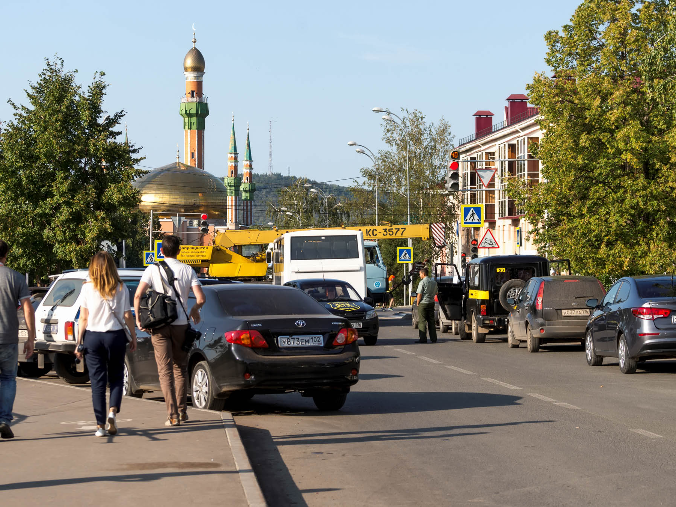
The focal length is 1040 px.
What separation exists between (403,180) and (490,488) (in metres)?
64.1

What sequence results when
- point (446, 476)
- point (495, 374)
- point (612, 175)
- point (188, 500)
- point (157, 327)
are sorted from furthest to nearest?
1. point (612, 175)
2. point (495, 374)
3. point (157, 327)
4. point (446, 476)
5. point (188, 500)

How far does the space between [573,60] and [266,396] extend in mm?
25618

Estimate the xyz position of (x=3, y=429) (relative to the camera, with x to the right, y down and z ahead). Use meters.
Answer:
(-2.85, 1.50, 8.77)

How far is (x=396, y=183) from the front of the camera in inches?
2817

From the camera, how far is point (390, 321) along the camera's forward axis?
4203 centimetres

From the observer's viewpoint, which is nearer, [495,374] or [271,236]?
[495,374]

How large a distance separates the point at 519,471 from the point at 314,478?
1.56 metres

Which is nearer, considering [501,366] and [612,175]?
[501,366]

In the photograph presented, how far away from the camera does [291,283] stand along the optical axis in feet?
87.4

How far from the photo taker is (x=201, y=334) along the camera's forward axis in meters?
11.3

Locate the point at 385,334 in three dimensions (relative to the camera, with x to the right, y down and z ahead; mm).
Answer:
(1411, 2401, 30804)

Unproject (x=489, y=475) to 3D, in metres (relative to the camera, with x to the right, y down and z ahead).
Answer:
(1.13, 1.66, 7.82)

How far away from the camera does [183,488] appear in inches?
270

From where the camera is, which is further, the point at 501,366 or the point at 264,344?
the point at 501,366

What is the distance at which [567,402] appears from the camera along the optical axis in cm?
1259

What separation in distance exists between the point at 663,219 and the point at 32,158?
21.8 meters

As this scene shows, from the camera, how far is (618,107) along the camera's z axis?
1271 inches

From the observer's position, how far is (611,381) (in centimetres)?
1533

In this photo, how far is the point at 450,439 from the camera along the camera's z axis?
9661mm

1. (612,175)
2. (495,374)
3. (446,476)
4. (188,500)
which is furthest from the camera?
(612,175)

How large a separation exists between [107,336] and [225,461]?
6.59 feet

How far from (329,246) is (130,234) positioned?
476 inches
